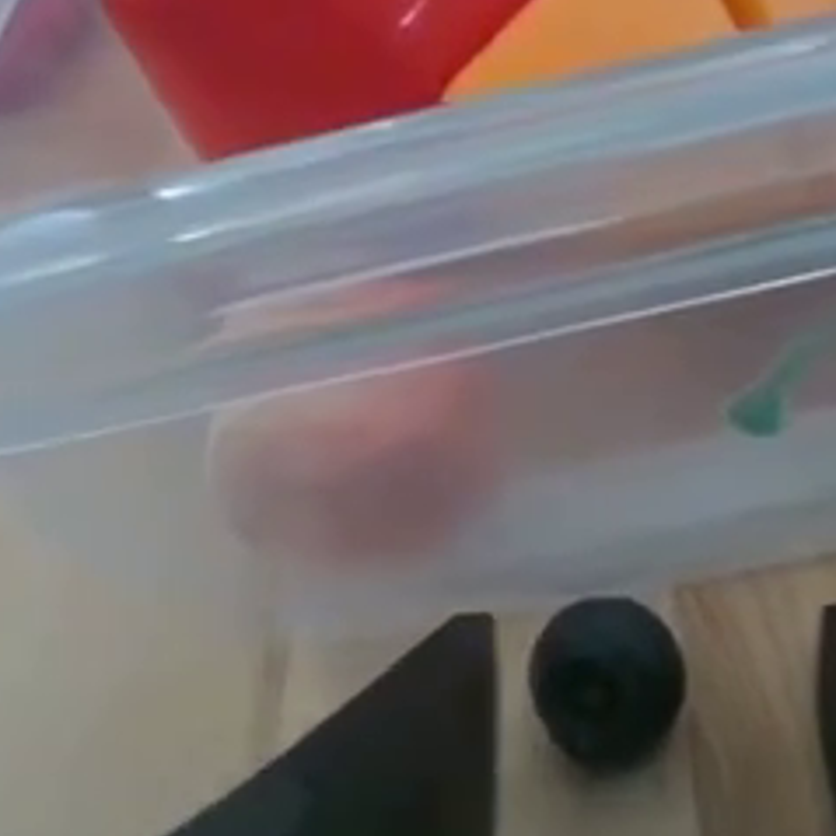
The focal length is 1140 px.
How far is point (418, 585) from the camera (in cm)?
11.0
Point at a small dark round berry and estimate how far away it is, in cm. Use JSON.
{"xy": [606, 676], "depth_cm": 9.9}
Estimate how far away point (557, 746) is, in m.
0.103
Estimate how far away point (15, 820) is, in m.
0.114
